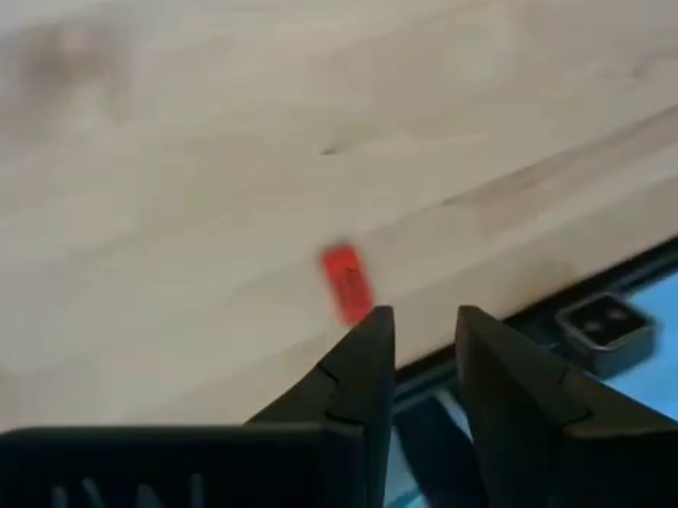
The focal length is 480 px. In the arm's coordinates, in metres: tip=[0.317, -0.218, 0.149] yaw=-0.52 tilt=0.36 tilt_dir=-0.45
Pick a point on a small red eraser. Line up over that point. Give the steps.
Small red eraser: at (345, 271)
Spot straight below the gripper: (292, 194)
Error right in the picture: about 0.026 m
Error up in the picture: about -0.045 m
Picture right, in the arm's axes = (cos(yaw), sin(yaw)) = (cos(-0.52), sin(-0.52)) = (0.868, -0.497)
Picture up, in the arm's axes = (-sin(yaw), cos(yaw)) = (0.497, 0.868)
Move = error right * picture right + error up * picture up = 0.026 * (0.868, -0.497) + (-0.045) * (0.497, 0.868) = (0.000, -0.052) m
Goal = tip + move = (0.317, -0.218) + (0.000, -0.052) = (0.317, -0.270) m
Length of the move = sqrt(0.000^2 + (-0.052)^2) = 0.052 m
Lined up before the move (within 0.02 m)? 0.052 >= 0.02, so no
